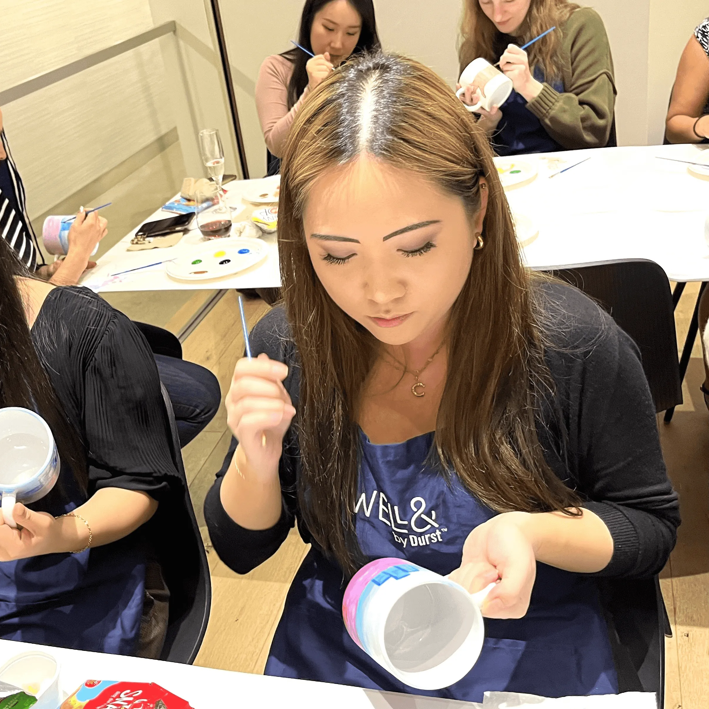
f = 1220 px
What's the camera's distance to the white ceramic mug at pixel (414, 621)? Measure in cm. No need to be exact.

95 centimetres

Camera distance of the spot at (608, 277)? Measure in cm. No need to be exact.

129 centimetres

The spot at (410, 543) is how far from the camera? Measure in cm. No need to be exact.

111 centimetres

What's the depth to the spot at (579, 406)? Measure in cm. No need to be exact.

107 centimetres

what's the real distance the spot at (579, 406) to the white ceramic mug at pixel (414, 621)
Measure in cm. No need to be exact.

26 centimetres

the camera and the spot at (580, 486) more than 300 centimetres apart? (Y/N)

N

